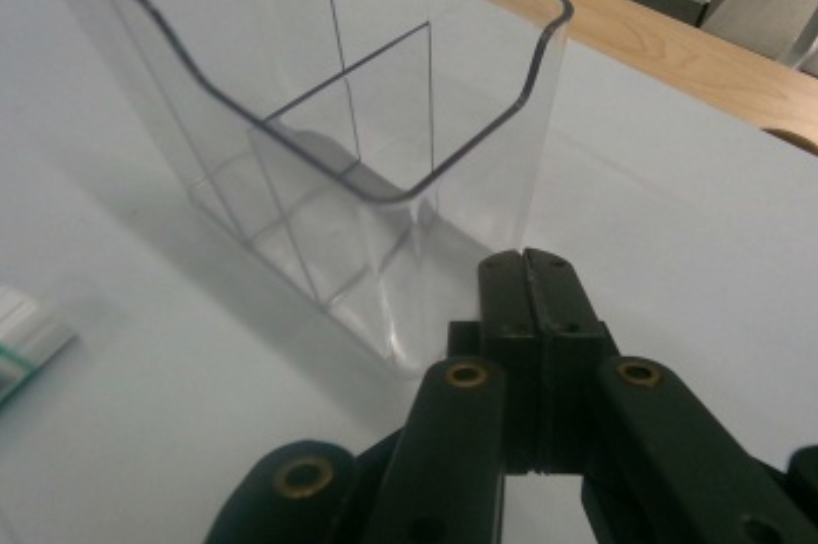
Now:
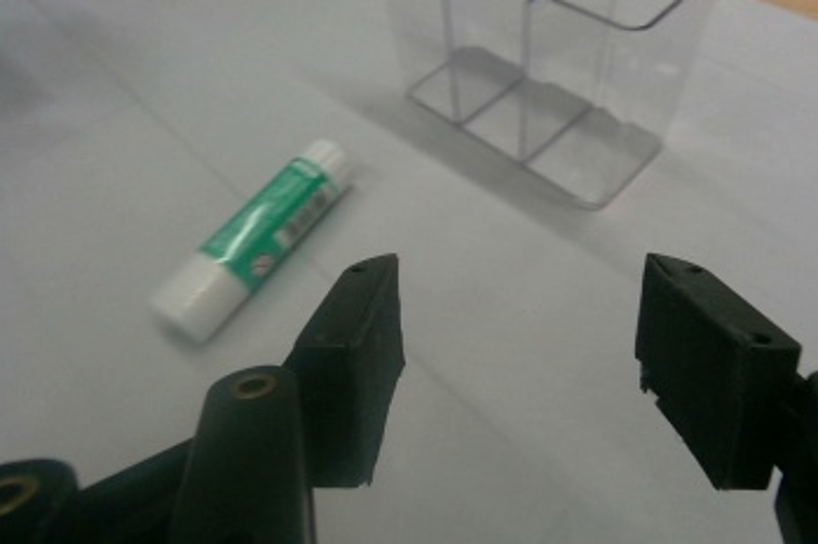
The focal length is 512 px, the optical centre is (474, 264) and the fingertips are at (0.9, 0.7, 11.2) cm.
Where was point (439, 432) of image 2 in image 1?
out of view
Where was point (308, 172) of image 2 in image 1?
out of view
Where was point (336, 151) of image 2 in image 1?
[27, 304]
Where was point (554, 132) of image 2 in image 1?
[359, 270]
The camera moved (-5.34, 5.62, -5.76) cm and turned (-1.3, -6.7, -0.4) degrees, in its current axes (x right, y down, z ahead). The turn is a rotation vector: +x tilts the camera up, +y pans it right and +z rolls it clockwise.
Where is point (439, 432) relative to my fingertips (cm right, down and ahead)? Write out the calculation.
Match in image 1: out of view, so can't triangulate
Depth ~ 17.5 cm
Right of the camera = (x - centre x) * depth / focal length = (439 - 474) * 17.5 / 512 = -1.2 cm
Down from the camera = (y - centre y) * depth / focal length = (432 - 264) * 17.5 / 512 = 5.7 cm
Offset = (right, down, depth) - fingertips = (-1.2, 5.7, 17.5) - (0.9, 0.7, 11.2) = (-2.1, 5.0, 6.3) cm
If I closed now, would that point be between the fingertips? no
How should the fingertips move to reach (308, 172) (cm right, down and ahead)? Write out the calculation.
Match in image 1: out of view, so can't triangulate
Depth ~ 21.1 cm
Right of the camera = (x - centre x) * depth / focal length = (308 - 474) * 21.1 / 512 = -6.8 cm
Down from the camera = (y - centre y) * depth / focal length = (172 - 264) * 21.1 / 512 = -3.8 cm
Offset = (right, down, depth) - fingertips = (-6.8, -3.8, 21.1) - (0.9, 0.7, 11.2) = (-7.7, -4.5, 9.9) cm
If I closed now, would that point be between the fingertips? no
